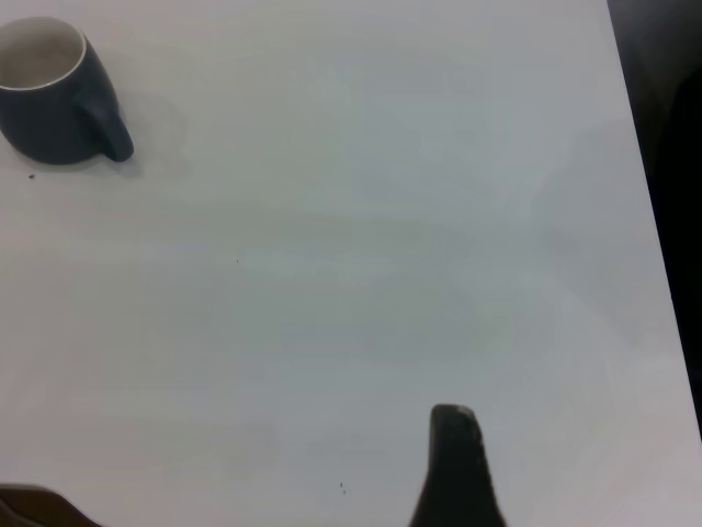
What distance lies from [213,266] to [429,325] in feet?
0.57

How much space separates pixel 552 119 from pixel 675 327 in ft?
0.70

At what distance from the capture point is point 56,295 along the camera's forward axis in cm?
50.9

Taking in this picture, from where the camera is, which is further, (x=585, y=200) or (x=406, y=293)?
(x=585, y=200)

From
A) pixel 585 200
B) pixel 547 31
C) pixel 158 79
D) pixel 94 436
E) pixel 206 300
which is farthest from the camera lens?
pixel 547 31

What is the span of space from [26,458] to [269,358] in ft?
0.57

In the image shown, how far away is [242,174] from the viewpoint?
568mm

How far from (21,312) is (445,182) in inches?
13.83

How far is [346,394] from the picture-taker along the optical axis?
48.2cm

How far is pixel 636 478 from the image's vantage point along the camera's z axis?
1.519 feet

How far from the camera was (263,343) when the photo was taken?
49.8cm

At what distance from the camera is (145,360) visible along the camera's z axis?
488mm

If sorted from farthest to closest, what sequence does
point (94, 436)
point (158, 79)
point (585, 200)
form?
1. point (158, 79)
2. point (585, 200)
3. point (94, 436)

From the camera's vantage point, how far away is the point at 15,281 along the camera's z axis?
514 millimetres

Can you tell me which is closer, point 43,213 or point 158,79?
point 43,213

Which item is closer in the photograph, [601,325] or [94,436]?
[94,436]

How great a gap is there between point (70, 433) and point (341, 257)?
233 mm

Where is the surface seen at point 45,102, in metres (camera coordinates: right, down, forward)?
(-0.219, -0.122, 0.492)

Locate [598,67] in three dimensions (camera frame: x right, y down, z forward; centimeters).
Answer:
(24.0, -19.1, 63.9)

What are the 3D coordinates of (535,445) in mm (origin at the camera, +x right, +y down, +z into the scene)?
(134, 124, 471)

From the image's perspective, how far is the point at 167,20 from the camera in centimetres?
64.6

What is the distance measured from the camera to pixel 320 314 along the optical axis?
0.51 m

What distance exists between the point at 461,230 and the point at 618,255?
0.13 metres
